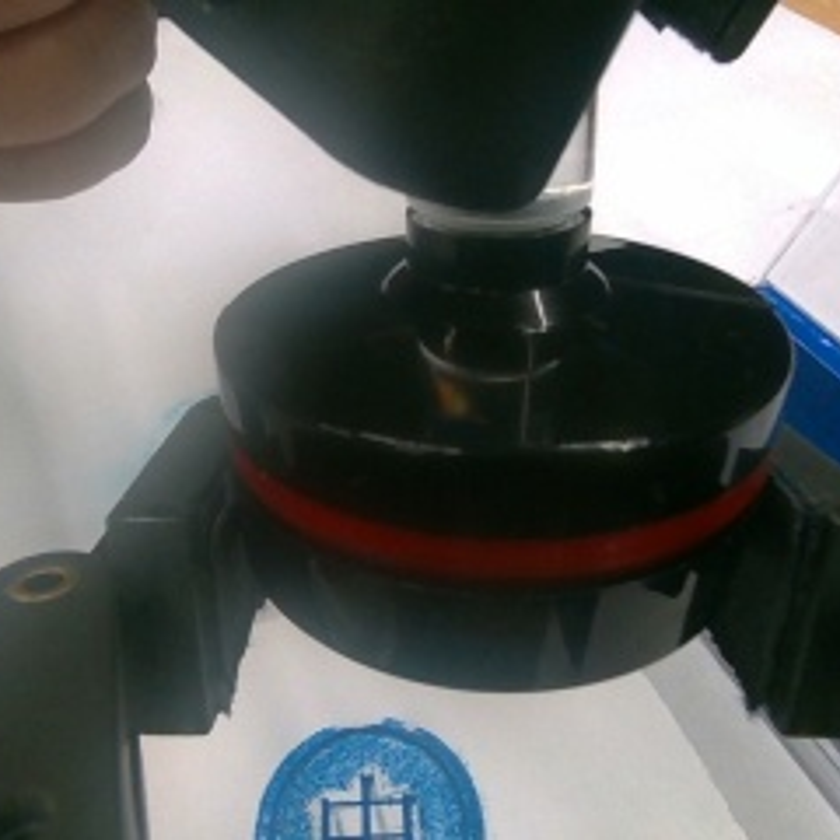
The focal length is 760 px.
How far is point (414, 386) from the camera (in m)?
0.07
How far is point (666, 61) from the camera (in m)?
0.39
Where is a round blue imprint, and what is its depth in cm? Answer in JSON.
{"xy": [376, 778], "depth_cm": 15.7}
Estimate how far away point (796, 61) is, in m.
0.39
